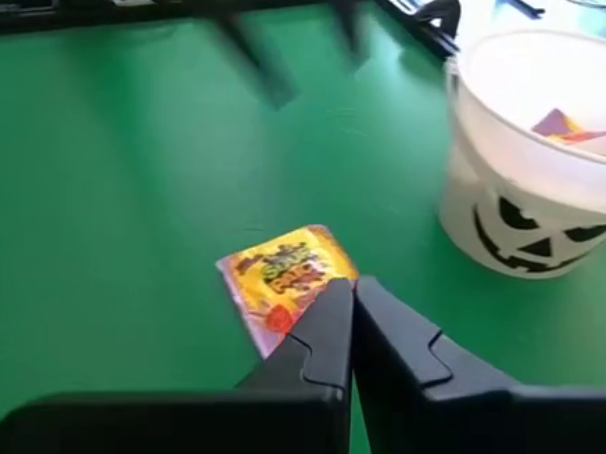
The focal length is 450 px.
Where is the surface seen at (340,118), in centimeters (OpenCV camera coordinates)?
(3.5, -10.2, 41.8)

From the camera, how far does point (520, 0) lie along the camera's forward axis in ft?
9.10

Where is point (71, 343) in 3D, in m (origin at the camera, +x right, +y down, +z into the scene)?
(-0.131, 0.067, 0.258)

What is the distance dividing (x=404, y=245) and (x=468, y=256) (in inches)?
1.78

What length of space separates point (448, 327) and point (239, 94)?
0.958ft

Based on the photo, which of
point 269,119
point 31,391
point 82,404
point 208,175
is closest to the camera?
point 82,404

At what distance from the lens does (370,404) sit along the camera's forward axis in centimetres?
8.3

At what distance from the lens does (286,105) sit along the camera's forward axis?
0.43 m

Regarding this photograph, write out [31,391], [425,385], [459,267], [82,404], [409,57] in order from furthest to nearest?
[409,57] → [459,267] → [31,391] → [425,385] → [82,404]

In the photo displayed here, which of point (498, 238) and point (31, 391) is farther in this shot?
point (498, 238)

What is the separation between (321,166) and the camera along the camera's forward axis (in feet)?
1.22

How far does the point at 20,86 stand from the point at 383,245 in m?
0.38

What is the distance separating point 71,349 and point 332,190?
20.7 centimetres

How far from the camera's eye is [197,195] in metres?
0.34

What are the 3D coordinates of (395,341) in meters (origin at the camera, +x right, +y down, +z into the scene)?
(0.015, 0.018, 0.071)

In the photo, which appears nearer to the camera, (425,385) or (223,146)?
(425,385)

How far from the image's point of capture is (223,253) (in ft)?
1.01

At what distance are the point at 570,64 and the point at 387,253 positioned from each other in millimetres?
183

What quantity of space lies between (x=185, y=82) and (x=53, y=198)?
0.18 metres

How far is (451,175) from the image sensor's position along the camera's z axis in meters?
0.30

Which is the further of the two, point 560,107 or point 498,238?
point 560,107

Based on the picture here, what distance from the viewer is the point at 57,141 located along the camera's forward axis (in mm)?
377

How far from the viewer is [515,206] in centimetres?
25.6
